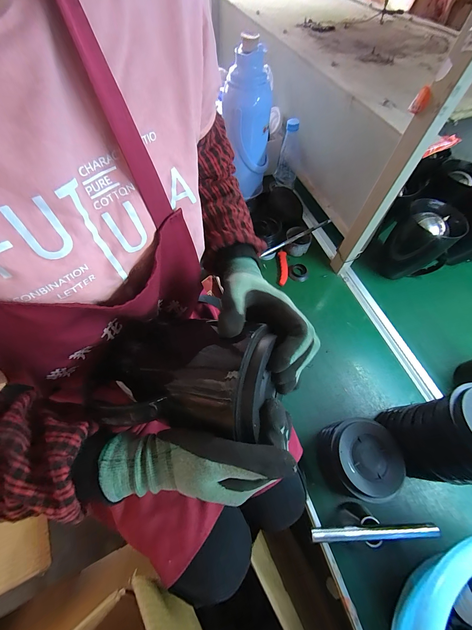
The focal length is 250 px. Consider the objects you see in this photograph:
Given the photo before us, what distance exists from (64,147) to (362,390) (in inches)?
24.33

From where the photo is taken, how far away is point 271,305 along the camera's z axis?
27.1cm

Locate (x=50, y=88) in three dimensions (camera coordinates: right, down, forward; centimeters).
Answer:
(-10.5, -12.9, 14.4)

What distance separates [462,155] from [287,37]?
2.206ft

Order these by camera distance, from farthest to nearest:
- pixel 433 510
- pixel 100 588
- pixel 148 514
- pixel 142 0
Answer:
pixel 100 588
pixel 433 510
pixel 148 514
pixel 142 0

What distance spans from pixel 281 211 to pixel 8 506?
0.785m

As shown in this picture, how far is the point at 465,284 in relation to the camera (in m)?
0.760

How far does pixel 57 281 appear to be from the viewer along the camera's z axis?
185 millimetres

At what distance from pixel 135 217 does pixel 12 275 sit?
0.096 meters

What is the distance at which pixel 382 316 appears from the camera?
2.127ft

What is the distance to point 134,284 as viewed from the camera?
251 millimetres

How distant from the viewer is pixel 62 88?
0.493 ft

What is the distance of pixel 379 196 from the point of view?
51.0cm

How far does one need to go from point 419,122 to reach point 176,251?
0.447 metres

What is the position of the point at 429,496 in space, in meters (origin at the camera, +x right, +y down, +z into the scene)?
(0.357, 0.334, 0.465)

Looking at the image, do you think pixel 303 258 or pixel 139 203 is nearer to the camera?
pixel 139 203

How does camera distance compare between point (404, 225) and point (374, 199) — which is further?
point (404, 225)

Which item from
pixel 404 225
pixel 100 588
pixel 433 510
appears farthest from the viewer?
pixel 404 225

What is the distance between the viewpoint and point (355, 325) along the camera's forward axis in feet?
2.121

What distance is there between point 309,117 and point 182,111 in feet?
2.326

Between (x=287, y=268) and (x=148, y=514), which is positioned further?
(x=287, y=268)

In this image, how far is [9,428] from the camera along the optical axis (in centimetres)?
21.1

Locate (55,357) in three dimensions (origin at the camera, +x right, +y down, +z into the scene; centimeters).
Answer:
(-17.6, 4.1, 24.6)
